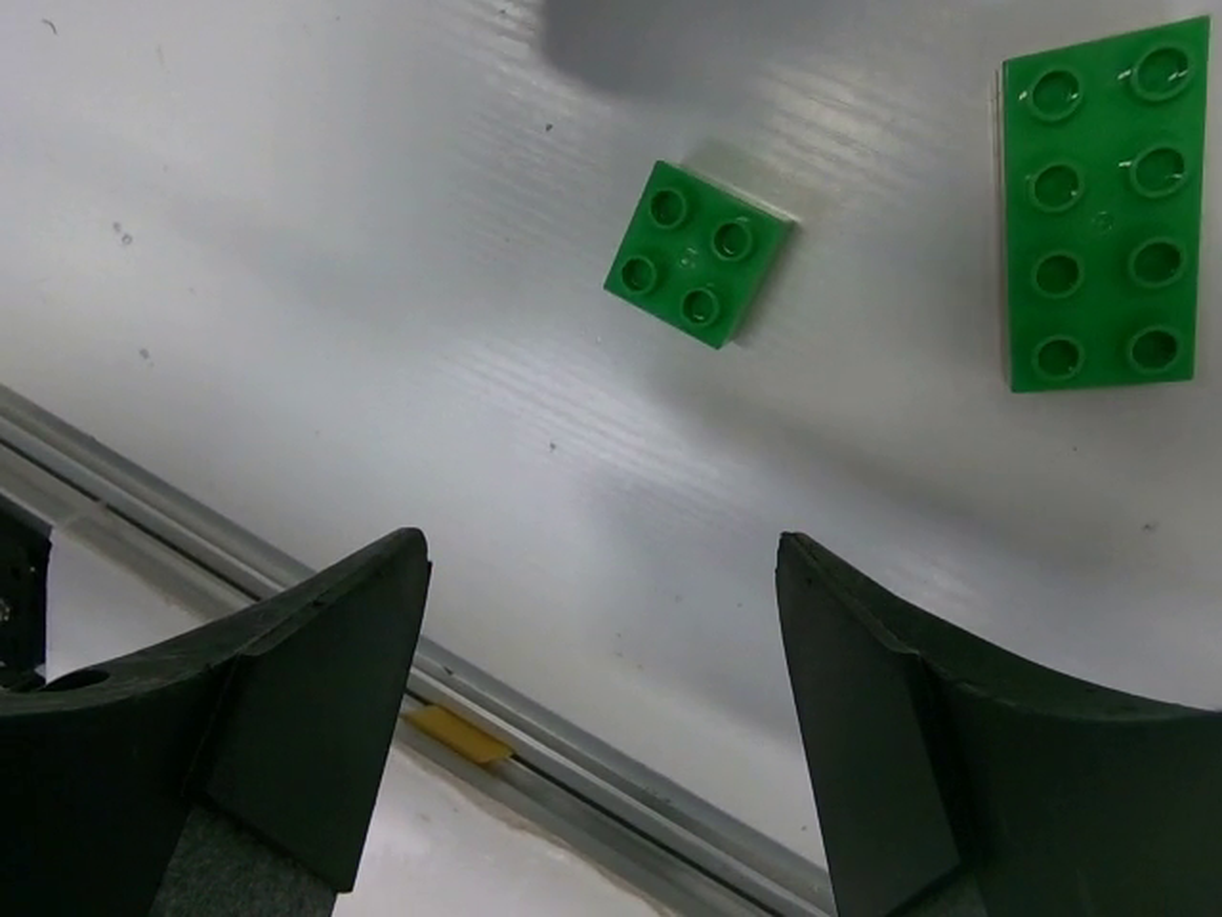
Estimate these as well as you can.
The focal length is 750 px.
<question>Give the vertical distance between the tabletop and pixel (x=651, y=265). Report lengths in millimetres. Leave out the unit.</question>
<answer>23</answer>
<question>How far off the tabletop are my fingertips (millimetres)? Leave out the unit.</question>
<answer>59</answer>
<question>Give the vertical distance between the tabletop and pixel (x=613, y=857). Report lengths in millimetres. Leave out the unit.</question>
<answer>0</answer>
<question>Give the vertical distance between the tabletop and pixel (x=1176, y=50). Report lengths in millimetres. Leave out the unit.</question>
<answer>20</answer>
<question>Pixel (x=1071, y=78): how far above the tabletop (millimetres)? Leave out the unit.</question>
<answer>20</answer>
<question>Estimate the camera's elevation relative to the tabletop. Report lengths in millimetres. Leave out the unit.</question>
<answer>185</answer>
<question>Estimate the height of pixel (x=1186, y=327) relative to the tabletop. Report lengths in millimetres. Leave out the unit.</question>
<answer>20</answer>
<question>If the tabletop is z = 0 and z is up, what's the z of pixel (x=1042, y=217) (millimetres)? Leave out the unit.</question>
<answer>20</answer>
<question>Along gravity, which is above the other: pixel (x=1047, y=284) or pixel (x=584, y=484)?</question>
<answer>pixel (x=1047, y=284)</answer>
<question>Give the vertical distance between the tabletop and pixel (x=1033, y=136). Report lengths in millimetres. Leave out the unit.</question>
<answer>20</answer>
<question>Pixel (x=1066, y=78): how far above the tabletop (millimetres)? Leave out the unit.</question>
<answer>19</answer>
